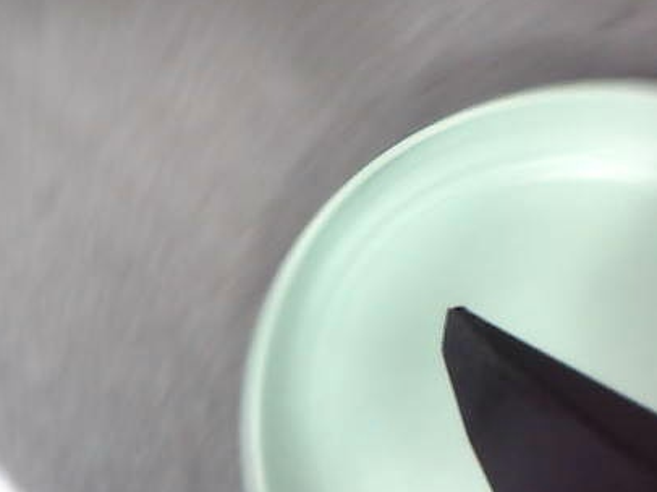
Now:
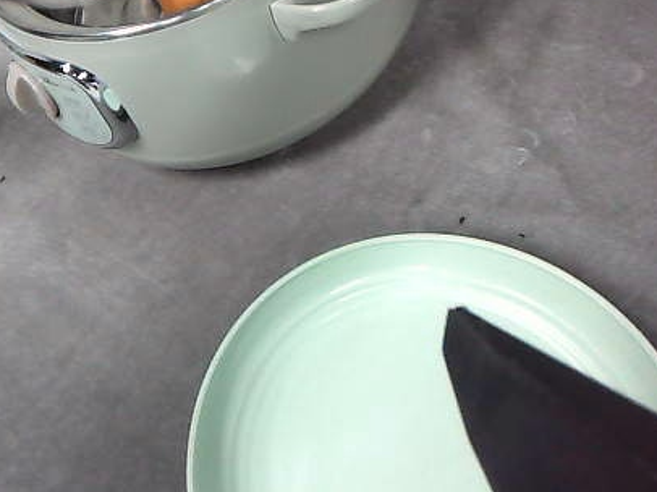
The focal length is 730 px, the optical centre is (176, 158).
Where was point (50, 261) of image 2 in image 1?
[23, 46]
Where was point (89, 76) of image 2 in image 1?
out of view
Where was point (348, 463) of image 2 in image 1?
hidden
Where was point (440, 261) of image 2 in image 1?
out of view
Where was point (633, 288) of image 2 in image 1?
out of view
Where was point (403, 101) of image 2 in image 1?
out of view
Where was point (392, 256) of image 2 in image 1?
[591, 111]
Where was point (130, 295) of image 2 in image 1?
[148, 113]
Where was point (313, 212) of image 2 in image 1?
[444, 15]
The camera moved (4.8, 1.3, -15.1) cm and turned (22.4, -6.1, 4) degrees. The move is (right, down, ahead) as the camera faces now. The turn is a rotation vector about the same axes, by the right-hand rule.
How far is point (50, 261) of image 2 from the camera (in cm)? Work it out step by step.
In image 1: (23, 46)
Lens distortion: small
Without the rotation = (23, 46) rotated by (-22.4, 6.1, -4) degrees = (104, 344)
Parallax in y = 344 - 261 = 83 px
Pixels from centre = 344 - 158 = 186 px
Depth = (focal length × move down - pixels from centre × move ahead) / parallax = (730 × 1.3 - 186 × (-15.1)) / 83 = (949 - (-2808.6)) / 83 = 3757.6 / 83 = 45.3 cm
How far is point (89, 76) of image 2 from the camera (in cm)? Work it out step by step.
In image 1: out of view, so can't triangulate
Estimated depth ≈ 36.9 cm
